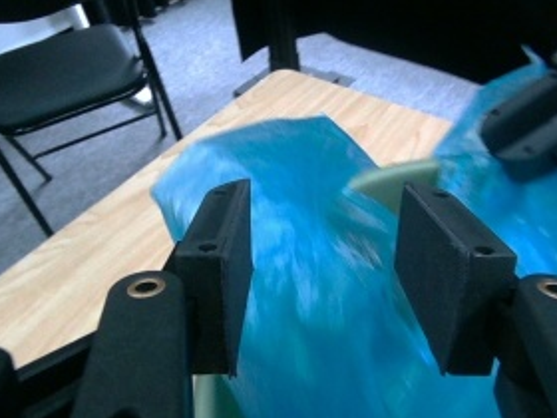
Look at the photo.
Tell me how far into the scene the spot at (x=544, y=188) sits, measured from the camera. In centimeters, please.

18

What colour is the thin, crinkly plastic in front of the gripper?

The plastic is bright blue.

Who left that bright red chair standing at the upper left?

The chair at the upper left is black, not red, and the photo doesn't show who left it there.

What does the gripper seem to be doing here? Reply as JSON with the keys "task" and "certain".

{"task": "handling a thin plastic bag or sheet at a table", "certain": false}

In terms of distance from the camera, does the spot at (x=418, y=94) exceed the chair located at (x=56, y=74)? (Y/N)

Y.

